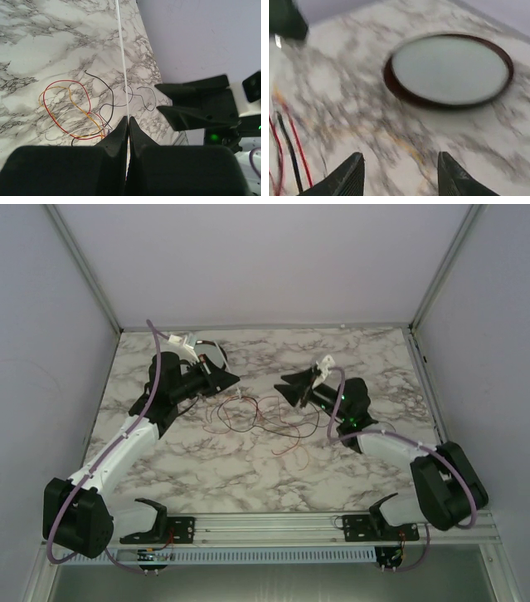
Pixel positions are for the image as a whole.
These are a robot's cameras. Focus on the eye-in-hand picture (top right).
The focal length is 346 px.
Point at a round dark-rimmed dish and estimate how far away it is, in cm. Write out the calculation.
Position in the image: (451, 68)
Endpoints: (382, 71), (513, 71)
Apparent size = 513 - 382 = 131 px
Real size: about 20.0 cm
Distance = focal length * real size / apparent size = 346 * 20.0 / 131 = 52.8 cm
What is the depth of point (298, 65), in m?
0.623
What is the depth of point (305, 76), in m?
0.596
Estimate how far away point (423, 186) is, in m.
0.415
